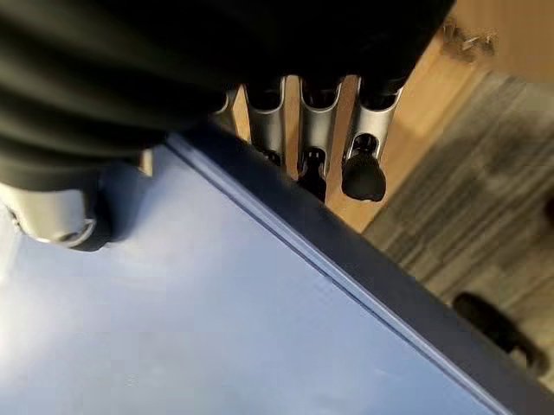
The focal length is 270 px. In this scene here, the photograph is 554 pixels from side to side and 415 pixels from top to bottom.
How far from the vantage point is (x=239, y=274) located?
3.11 inches

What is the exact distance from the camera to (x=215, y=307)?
0.086 metres

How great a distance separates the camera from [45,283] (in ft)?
0.328

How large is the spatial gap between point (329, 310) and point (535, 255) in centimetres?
61.9

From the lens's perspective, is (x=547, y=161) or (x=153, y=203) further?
(x=547, y=161)

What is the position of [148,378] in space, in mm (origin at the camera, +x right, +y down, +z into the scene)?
(-44, 62, 105)

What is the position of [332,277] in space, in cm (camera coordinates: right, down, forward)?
(1.9, 1.6, 7.3)

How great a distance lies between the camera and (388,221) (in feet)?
2.137

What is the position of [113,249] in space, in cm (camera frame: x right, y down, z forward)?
(-4.7, 1.0, 8.6)

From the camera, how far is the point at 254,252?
7.5cm

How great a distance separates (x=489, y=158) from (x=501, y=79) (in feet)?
0.473

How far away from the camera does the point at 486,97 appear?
0.507m

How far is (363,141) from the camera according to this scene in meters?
0.125

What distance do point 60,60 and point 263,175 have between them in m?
0.049

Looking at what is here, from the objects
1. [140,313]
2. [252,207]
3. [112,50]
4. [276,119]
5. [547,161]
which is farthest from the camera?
[547,161]

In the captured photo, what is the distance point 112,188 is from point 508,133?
0.660 metres

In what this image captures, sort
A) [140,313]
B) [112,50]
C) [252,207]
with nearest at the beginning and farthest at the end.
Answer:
[112,50]
[252,207]
[140,313]

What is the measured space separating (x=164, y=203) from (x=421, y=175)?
0.645m

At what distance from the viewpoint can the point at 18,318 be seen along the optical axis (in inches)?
4.47

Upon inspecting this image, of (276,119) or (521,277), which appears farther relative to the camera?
(521,277)

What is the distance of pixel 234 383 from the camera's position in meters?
0.097

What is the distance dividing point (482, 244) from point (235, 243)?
0.633 metres
